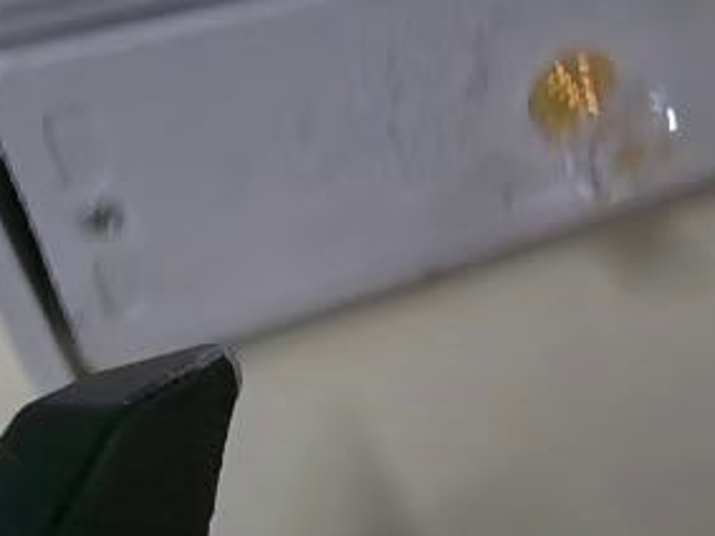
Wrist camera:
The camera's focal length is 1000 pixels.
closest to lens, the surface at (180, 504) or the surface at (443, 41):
The surface at (180, 504)
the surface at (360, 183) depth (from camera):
13.9 centimetres
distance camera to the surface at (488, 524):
13.2 centimetres
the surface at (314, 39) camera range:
12.2 centimetres
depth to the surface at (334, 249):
14.4 centimetres
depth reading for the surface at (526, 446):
14.1 centimetres
